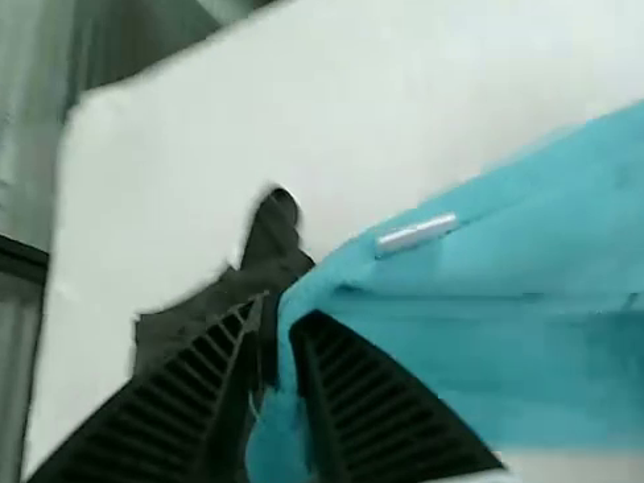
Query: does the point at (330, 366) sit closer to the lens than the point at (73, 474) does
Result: no
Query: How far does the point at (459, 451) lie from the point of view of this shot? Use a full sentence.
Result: The range from the camera to the point at (459, 451) is 3.5 inches.
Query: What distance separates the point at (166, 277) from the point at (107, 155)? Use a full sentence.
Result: A string stretched from the point at (166, 277) to the point at (107, 155) would measure 7.3 inches.
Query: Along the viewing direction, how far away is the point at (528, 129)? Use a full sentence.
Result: The camera sees the point at (528, 129) at a depth of 15.4 inches.
